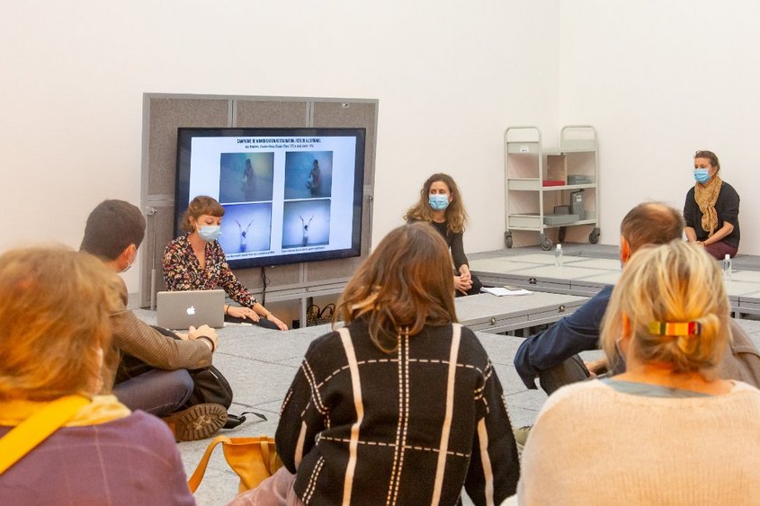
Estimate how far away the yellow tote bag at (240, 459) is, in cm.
291.8
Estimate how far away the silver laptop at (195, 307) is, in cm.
577.7
